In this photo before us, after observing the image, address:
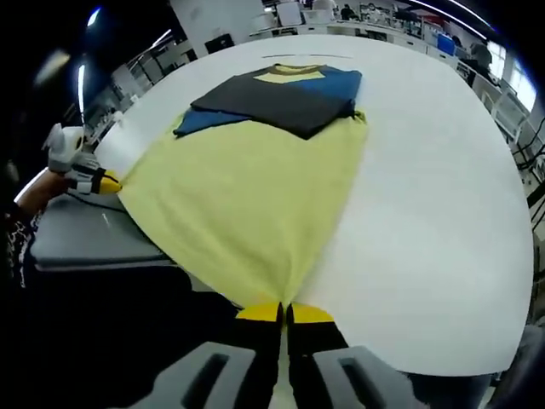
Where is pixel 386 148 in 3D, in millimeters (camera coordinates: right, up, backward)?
(110, 74, -156)

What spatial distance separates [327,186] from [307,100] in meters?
0.16

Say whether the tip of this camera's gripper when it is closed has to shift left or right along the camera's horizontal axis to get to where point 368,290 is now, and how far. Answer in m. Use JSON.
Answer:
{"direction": "right", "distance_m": 0.050}

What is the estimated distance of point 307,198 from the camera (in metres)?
0.15

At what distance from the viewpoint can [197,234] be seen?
15.4 cm

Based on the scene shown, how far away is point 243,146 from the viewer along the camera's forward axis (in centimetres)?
19.4

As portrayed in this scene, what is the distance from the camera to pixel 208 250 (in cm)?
14.6

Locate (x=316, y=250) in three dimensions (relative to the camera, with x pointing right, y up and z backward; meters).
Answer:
(0.025, -0.023, -0.128)

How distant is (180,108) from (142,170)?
220 mm

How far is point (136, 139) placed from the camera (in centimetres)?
35.0

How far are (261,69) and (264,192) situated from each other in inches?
15.16

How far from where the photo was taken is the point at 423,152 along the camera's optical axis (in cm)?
14.5

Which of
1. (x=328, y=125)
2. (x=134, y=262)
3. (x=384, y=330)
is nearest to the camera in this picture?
(x=384, y=330)

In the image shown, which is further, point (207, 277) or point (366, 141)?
point (366, 141)

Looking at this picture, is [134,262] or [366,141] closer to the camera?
[134,262]

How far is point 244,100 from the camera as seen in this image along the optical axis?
0.25 meters

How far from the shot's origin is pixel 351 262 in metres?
0.12

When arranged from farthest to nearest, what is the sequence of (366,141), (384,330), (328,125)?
(328,125), (366,141), (384,330)

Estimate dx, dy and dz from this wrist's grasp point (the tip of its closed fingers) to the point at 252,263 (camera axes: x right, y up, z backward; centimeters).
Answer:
(-3.4, 2.1, -0.6)

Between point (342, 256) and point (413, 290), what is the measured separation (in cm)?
6.5

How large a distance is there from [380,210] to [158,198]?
0.25 m

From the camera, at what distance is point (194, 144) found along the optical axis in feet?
0.74

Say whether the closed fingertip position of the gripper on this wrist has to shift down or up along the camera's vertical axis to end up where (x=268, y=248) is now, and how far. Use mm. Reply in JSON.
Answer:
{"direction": "up", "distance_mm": 33}

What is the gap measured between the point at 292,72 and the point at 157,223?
0.36 meters

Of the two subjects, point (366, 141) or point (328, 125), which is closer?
point (366, 141)

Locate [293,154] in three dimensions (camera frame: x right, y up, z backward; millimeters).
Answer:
(12, 65, -173)

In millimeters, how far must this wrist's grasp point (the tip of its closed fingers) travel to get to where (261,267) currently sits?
33
